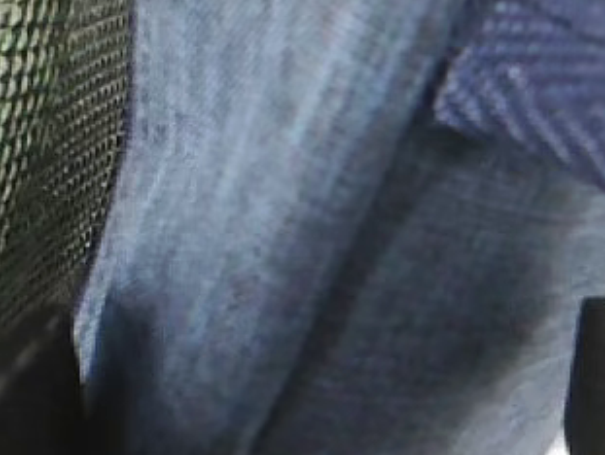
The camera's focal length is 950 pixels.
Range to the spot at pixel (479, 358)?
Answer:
0.113 m
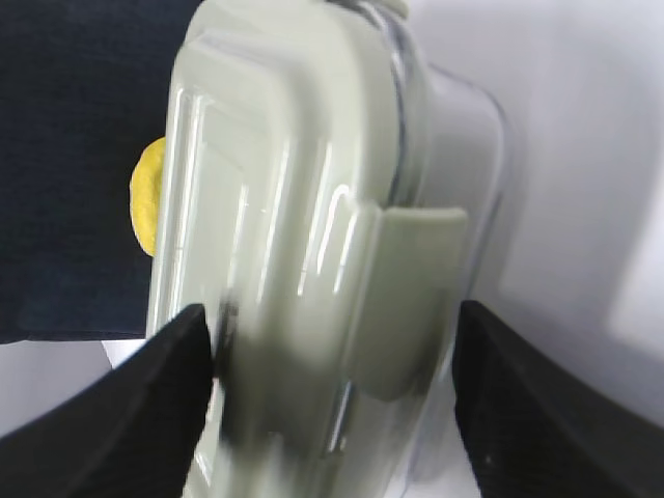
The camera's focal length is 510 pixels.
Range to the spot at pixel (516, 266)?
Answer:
0.120 m
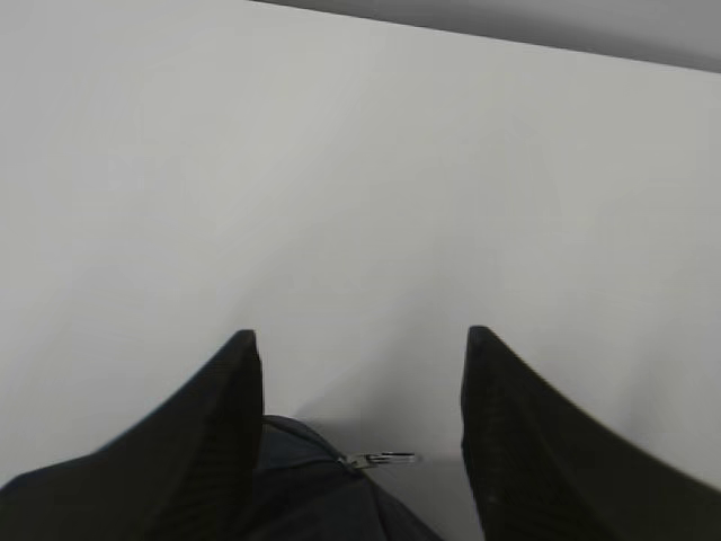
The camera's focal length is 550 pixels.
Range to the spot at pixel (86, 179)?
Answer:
0.432 m
